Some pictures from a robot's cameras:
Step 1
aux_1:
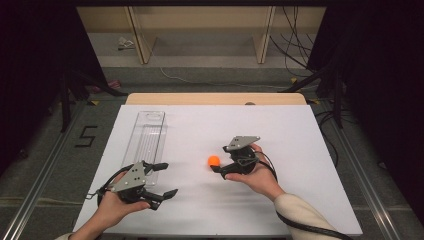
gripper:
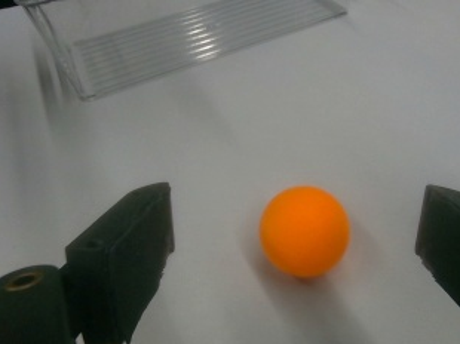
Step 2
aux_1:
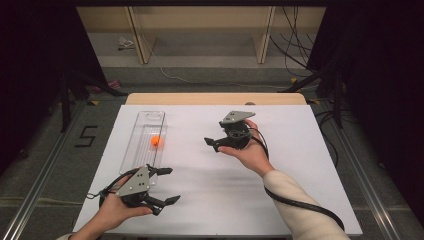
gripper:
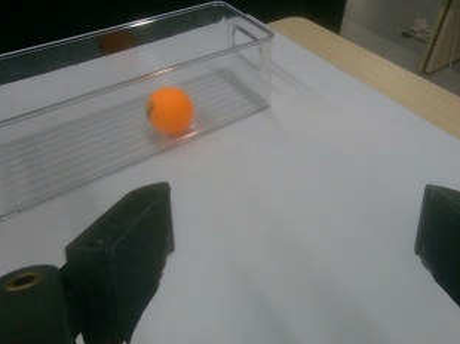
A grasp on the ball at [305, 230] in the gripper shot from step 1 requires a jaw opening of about 3.8 cm.
